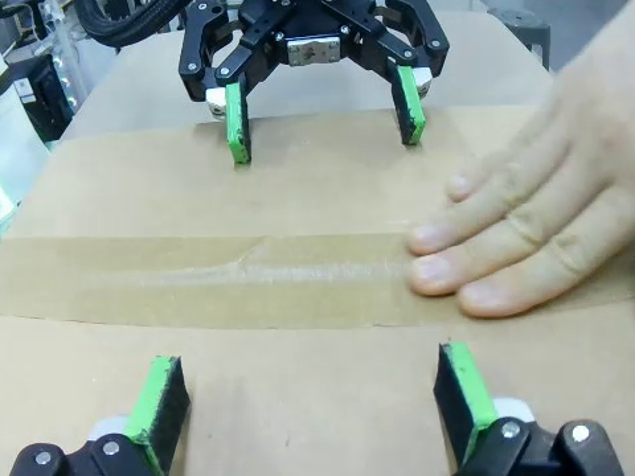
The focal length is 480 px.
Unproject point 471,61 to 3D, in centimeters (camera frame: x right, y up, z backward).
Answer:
(19.2, 21.6, -54.5)

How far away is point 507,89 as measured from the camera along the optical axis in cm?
49.0

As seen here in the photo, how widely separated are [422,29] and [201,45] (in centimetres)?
13.8

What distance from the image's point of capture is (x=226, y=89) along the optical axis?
0.27 m

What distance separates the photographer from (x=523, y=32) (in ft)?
5.89

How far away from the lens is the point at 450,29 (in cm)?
62.2

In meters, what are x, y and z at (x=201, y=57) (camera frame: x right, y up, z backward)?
(-0.069, 0.108, -0.269)

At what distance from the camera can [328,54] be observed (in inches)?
11.27

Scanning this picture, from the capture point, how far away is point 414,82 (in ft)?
0.86

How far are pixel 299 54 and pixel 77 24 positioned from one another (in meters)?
2.17

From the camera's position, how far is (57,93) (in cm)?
187.2

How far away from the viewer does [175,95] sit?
53.7 cm

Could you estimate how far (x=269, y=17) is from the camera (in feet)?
0.89

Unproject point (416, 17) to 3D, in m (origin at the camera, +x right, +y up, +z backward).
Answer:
(0.064, 0.140, -0.281)
